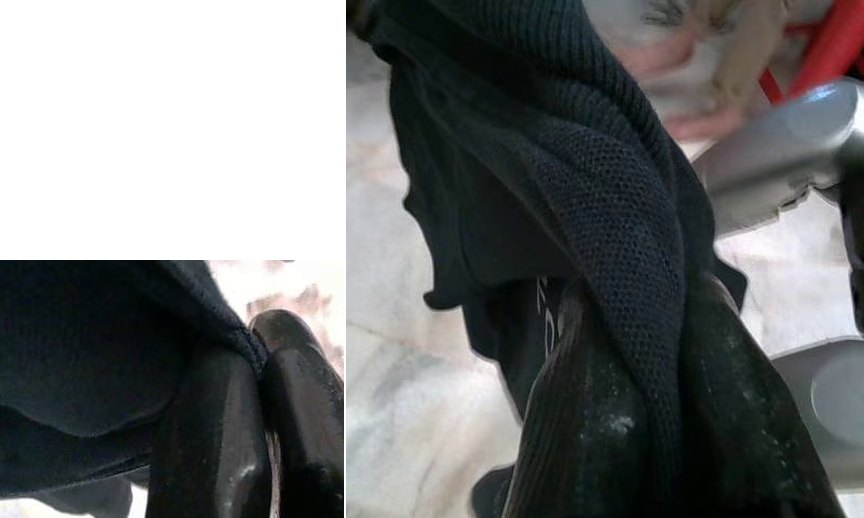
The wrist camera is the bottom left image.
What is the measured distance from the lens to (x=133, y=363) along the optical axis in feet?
0.263

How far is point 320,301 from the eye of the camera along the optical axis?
93.2cm

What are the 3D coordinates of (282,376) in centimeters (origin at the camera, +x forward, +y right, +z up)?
(6.8, 1.8, 0.2)

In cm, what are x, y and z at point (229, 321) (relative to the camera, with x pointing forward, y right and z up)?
(7.3, 1.0, 1.2)

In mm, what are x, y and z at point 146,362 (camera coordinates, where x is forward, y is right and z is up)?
(81, -5, 5)

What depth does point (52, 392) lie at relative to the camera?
0.079 metres

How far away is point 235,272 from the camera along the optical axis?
943 millimetres

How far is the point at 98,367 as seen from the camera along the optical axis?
77 millimetres

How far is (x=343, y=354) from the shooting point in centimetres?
87.5

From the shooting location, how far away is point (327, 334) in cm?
89.3

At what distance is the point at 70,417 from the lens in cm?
8.8

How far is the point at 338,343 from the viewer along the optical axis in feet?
2.905
